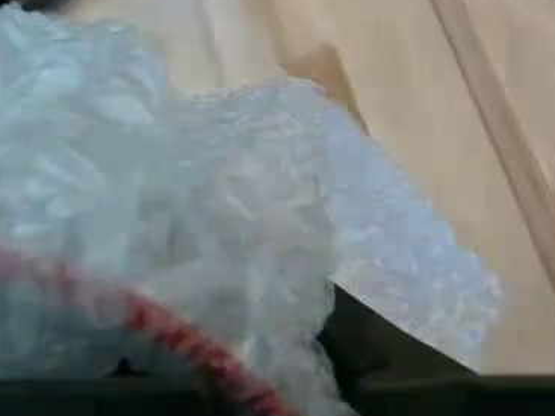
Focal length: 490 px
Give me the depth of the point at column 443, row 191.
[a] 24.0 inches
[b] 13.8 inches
b
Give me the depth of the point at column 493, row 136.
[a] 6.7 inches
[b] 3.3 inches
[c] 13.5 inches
c
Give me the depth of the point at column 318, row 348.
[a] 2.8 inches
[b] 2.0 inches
a
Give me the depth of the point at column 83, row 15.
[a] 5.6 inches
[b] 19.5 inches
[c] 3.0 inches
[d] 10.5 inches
b
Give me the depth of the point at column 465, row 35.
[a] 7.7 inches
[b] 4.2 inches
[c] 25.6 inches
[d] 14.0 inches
d
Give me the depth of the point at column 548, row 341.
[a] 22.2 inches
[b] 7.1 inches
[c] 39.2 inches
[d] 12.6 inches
d
